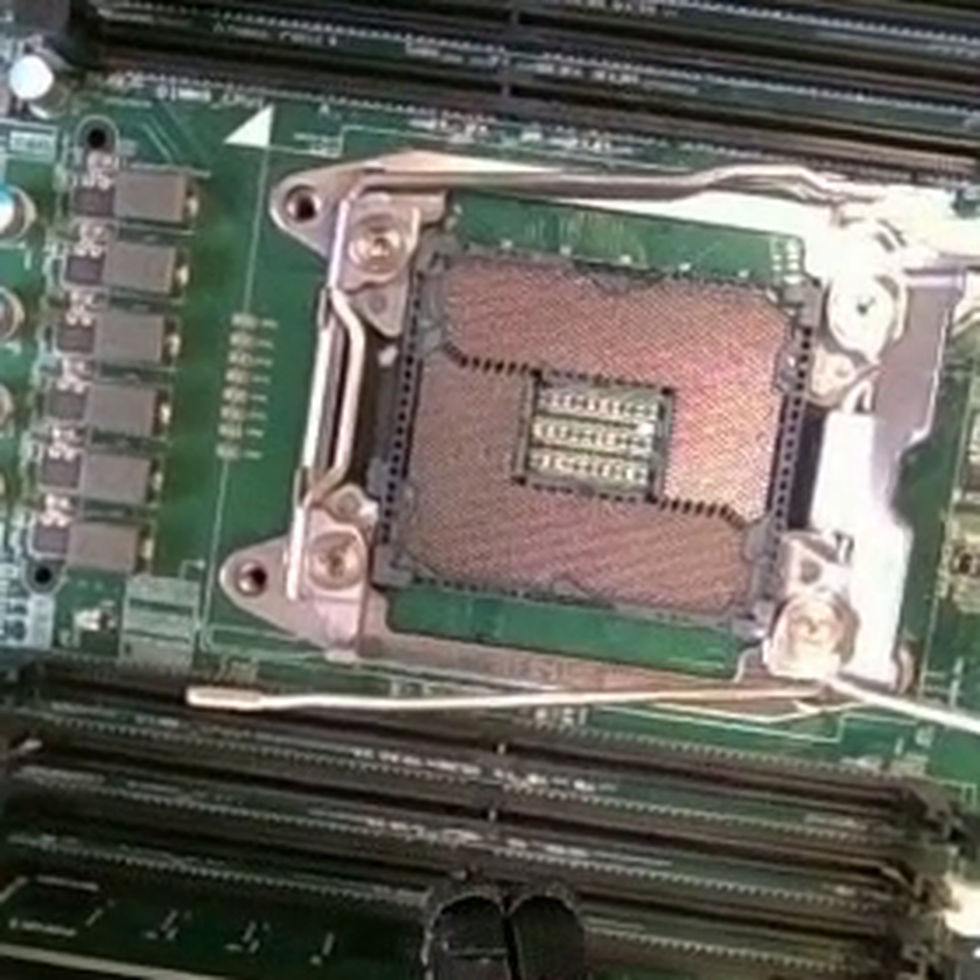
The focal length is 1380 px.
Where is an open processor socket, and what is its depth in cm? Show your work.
Position in the image: (589, 425)
Edge pixels: (378, 405), (800, 464)
Apparent size = √((800 − 378)² + (464 − 405)²) = 426 px
Physical size ≈ 6.2 cm
Distance from the camera = focal length × physical size / apparent size = 1380 × 6.2 / 426 = 20.1 cm
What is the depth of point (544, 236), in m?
0.202
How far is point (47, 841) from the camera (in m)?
0.207
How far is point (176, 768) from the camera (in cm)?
20.7
